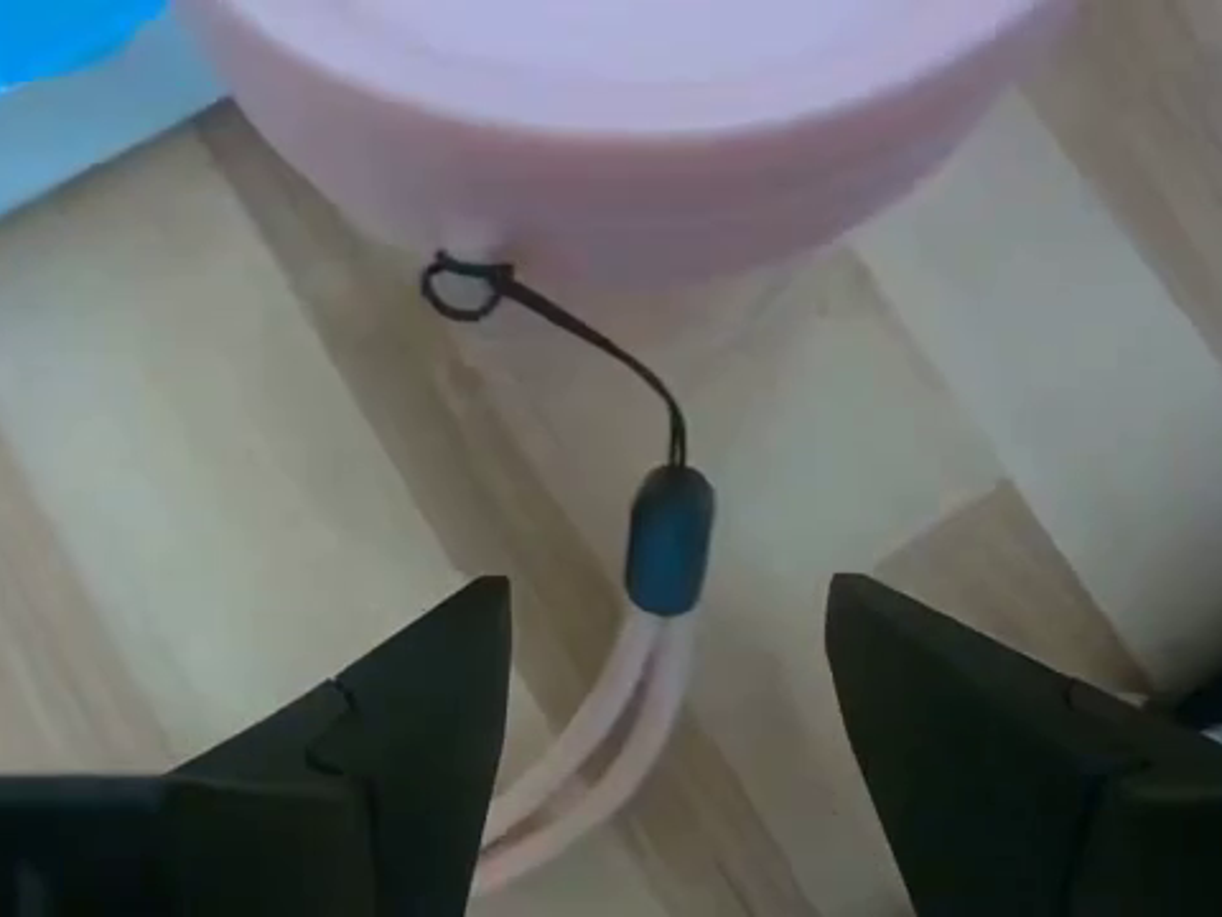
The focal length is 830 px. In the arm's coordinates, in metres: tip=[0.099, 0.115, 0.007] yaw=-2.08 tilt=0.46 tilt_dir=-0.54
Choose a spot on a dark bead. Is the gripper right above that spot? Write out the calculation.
Dark bead: pixel (665, 541)
Spot straight below the gripper: (653, 594)
Gap right in the picture ≈ 0.002 m
Gap up in the picture ≈ 0.009 m
Picture right, in the arm's axes = (cos(yaw), sin(yaw)) = (cos(-2.08), sin(-2.08)) = (-0.487, -0.873)
Picture up, in the arm's axes = (-sin(yaw), cos(yaw)) = (0.873, -0.487)
Move = gap right × picture right + gap up × picture up = 0.002 × (-0.487, -0.873) + 0.009 × (0.873, -0.487) = (0.007, -0.006) m
Target = tip + move = (0.099, 0.115) + (0.007, -0.006) = (0.106, 0.109) m
Length of the move = √(0.007² + (-0.006)²) = 0.009 m
Lined up (within 0.02 m)? 0.009 < 0.02, so yes
